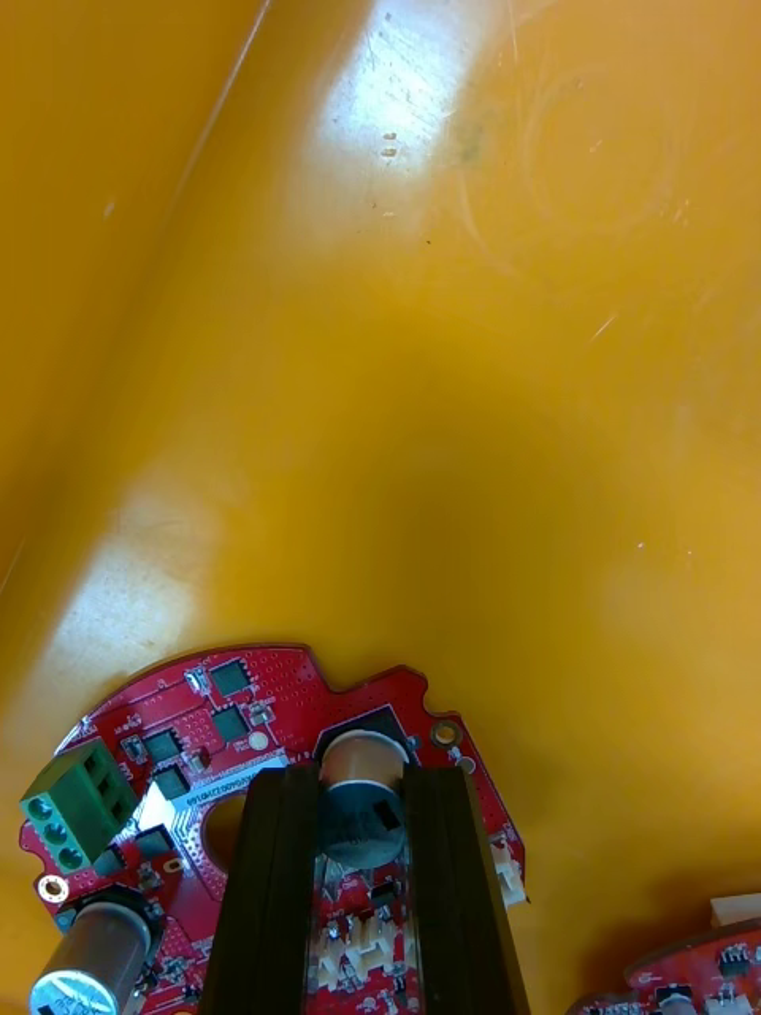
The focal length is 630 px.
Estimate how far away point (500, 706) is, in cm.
11.5
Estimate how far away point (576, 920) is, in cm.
13.5
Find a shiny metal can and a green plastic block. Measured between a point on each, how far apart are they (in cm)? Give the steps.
Shiny metal can: pixel (80, 961), depth ≈ 10.9 cm
Green plastic block: pixel (76, 803), depth ≈ 10.5 cm
Offset across the image ≈ 3.1 cm
Depth offset = 10.9 − 10.5 = 0.4 cm
Total distance = √(offset across the image² + depth offset²) = √(3.1² + 0.4²) = 3.1 cm
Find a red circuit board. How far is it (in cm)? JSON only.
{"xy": [286, 698], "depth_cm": 11.2}
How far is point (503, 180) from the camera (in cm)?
8.7
